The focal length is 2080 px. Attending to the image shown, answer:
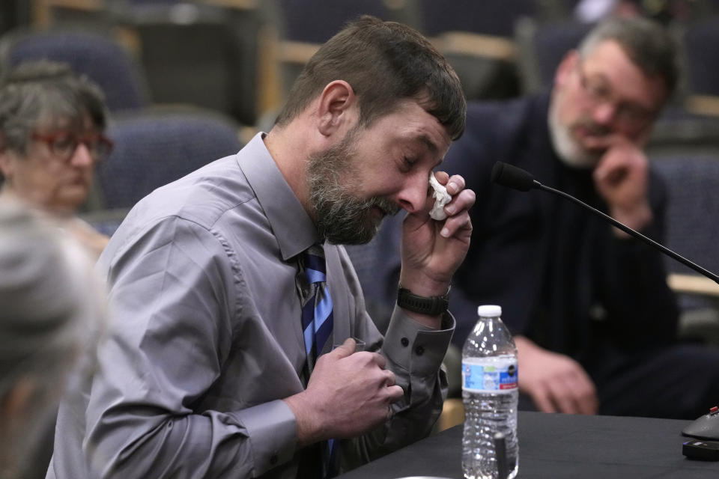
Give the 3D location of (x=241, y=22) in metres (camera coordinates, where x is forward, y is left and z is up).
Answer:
(10.89, 0.62, 1.14)

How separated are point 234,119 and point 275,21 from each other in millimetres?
1412

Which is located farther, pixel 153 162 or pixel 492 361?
pixel 153 162

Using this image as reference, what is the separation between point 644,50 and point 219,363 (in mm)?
2551

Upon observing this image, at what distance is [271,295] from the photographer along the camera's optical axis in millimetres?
3137

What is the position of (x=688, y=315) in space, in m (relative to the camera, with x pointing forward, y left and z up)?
(6.11, -0.97, -0.22)

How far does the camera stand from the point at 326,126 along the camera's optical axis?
3318 mm

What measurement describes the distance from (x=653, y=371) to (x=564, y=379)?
0.74 m

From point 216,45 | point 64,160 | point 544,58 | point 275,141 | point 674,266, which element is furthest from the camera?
point 216,45

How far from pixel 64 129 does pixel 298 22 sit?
4399 millimetres

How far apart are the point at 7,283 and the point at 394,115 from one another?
1996mm

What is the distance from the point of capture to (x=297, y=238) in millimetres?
3293

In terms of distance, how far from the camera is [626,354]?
18.2 feet

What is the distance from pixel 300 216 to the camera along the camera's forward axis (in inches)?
131

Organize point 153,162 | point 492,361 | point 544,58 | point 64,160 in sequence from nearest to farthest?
1. point 492,361
2. point 64,160
3. point 153,162
4. point 544,58

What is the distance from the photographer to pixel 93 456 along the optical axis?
2.77 metres

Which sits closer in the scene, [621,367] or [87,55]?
[621,367]

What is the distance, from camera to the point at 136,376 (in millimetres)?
2785

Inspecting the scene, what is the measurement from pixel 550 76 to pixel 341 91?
17.0 feet

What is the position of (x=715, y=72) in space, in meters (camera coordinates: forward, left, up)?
(10.01, -1.71, 0.81)

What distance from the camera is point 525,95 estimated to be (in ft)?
28.5

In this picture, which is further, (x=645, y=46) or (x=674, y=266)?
(x=674, y=266)

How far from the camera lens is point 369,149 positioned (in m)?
3.30
